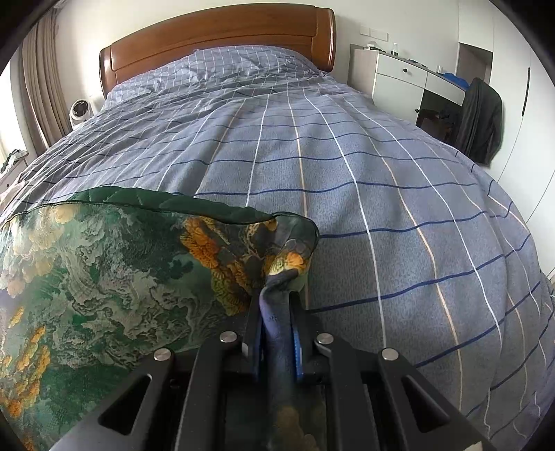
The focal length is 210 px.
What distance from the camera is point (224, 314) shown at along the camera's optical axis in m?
0.091

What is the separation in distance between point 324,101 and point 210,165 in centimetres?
35.4

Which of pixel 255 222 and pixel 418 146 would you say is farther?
pixel 418 146

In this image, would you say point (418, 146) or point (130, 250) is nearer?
point (130, 250)

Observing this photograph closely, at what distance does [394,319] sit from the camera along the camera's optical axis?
0.105 metres

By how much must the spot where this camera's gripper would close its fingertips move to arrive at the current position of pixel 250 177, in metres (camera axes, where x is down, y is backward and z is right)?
(-0.095, -0.063, -0.022)

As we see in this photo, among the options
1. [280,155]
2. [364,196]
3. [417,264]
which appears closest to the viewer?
[417,264]

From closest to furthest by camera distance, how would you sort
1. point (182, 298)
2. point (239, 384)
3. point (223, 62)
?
1. point (239, 384)
2. point (182, 298)
3. point (223, 62)

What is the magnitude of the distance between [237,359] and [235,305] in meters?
0.034

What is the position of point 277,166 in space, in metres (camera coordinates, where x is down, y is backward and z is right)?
(-0.073, -0.204, 0.004)

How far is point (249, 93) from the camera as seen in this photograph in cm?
48.1

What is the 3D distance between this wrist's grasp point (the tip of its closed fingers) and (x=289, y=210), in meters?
0.069

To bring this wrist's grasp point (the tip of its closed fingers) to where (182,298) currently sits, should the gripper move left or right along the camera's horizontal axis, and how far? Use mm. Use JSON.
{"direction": "left", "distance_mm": 39}

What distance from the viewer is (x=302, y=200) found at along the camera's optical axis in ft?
0.559

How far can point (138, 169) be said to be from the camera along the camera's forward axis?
23.1cm

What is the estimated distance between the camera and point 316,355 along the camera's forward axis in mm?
67

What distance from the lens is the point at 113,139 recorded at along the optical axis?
0.338m

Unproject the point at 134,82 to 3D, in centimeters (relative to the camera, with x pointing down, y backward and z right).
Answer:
(-101.8, -86.4, -89.5)

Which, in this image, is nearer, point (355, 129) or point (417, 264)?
point (417, 264)

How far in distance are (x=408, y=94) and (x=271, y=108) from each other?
4.274 ft

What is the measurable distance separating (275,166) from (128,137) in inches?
13.44

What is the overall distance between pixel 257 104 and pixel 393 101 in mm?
1217

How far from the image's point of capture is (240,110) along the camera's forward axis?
0.348 meters

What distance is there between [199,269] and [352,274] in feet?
0.298

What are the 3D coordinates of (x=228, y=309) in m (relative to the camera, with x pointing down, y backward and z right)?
(0.032, -0.093, -0.021)

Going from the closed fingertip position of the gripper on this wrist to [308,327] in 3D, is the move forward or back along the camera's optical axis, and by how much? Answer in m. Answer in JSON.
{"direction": "back", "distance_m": 0.051}

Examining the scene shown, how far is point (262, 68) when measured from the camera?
2.723ft
